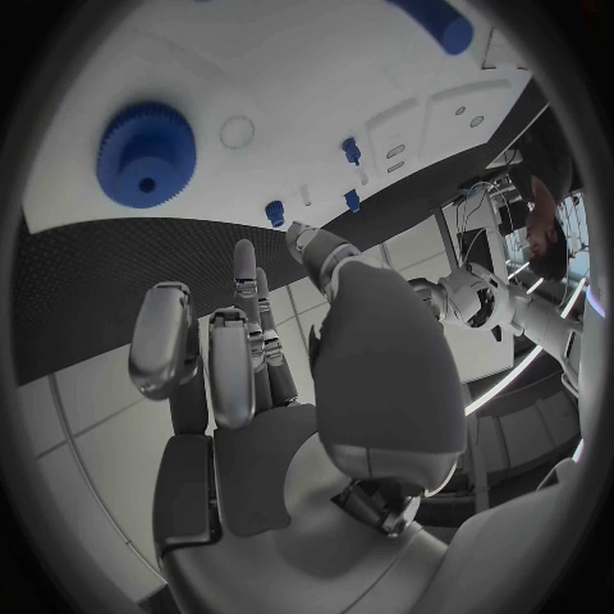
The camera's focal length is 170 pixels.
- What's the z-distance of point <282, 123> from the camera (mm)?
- 97 mm
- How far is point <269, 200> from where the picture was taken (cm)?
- 18.4 cm
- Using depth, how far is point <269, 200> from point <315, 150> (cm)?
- 7.2 cm
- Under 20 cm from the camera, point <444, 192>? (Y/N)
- N
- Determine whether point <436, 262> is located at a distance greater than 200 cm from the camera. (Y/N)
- N
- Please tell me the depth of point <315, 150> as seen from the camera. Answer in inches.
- 5.4 in
